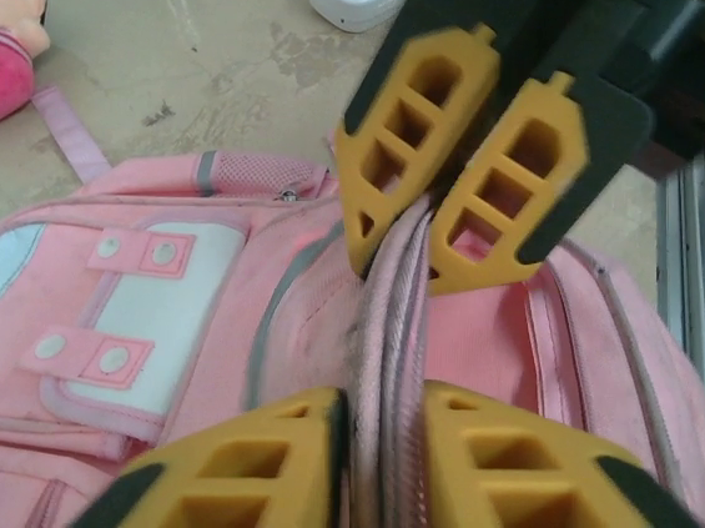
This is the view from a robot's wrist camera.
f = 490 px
left/right shift for the bag at (167, 300): left: 102mm
TCP lateral offset to the pink buckle at (87, 356): left: 133mm
